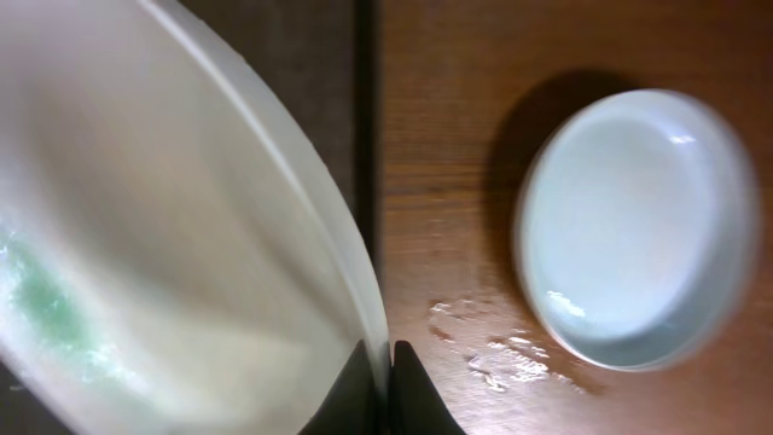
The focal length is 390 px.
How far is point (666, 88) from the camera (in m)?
0.29
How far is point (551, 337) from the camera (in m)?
0.27
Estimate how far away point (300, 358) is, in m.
0.12
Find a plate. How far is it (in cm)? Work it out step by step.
Pixel: (637, 230)
Endpoints: (613, 367), (661, 91)
Apparent size = sqrt((661 - 613)**2 + (367 - 91)**2) = 280 px
True size ~ 19.3 cm
Distance from the camera = focal length * true size / apparent size = 390 * 19.3 / 280 = 26.9 cm
